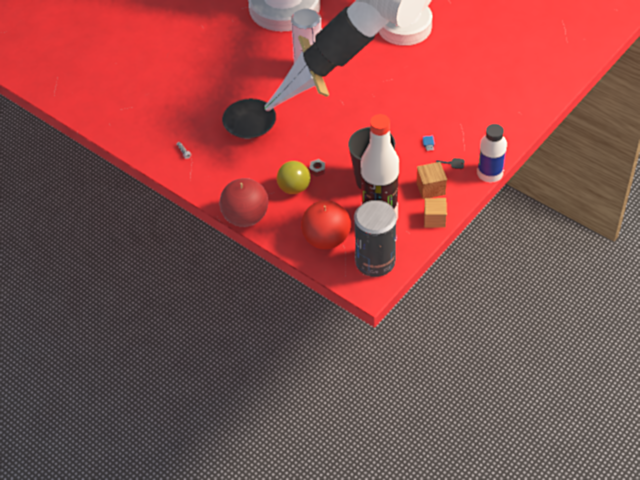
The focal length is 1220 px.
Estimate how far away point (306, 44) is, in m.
2.061
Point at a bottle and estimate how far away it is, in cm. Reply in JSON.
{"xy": [380, 165], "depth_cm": 192.7}
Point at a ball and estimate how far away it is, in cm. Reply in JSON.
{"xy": [293, 177], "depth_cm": 205.8}
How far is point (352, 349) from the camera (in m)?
2.830
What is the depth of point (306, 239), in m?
2.000
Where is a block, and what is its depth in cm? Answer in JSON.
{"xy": [431, 180], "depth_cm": 205.5}
